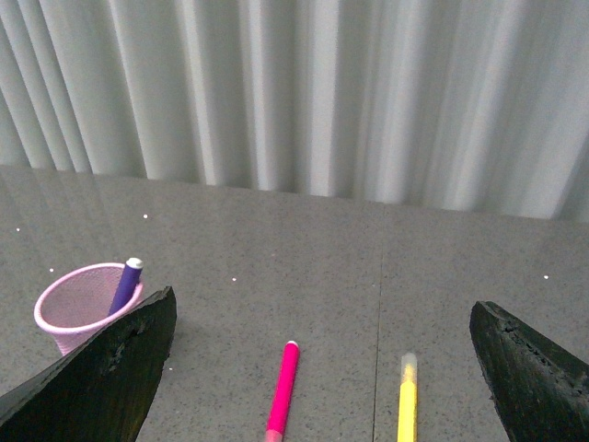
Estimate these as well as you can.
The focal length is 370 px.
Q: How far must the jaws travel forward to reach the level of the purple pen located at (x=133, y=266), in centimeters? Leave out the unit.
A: 18.2
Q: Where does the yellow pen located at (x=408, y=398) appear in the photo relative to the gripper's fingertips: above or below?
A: below
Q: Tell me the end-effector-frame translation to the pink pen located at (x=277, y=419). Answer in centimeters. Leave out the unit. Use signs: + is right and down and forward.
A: -2.3, 22.9, 11.0
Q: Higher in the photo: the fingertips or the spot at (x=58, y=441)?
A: the fingertips
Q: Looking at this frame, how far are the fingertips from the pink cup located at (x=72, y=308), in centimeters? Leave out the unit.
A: 33.2
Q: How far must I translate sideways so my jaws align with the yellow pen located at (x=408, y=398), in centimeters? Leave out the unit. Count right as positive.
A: 9.2
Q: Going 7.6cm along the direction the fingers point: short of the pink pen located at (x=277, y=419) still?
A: yes
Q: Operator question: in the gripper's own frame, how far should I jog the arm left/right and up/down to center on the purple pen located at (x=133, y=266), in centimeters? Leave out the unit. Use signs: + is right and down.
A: -14.9, 12.1
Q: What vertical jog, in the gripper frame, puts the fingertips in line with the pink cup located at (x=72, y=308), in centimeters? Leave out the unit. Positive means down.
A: 17.0
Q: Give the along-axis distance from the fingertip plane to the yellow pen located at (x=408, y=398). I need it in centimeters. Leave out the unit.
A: 12.8
